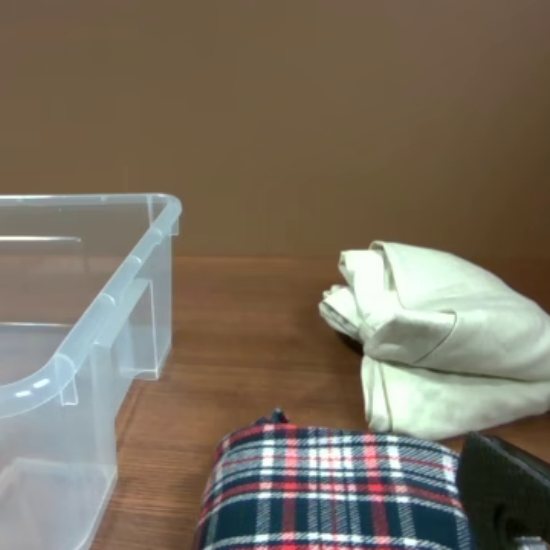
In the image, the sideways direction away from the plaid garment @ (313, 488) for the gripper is left.
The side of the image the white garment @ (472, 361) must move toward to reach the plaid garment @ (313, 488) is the left.
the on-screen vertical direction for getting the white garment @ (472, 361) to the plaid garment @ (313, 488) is down
